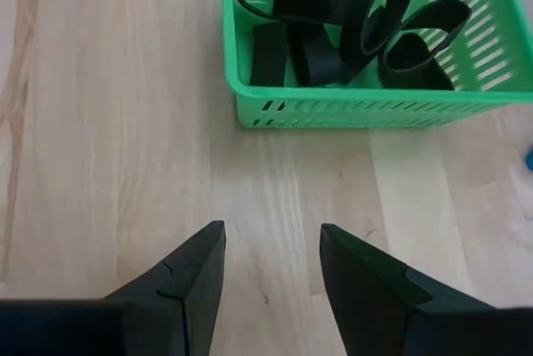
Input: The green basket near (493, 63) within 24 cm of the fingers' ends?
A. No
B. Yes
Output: B
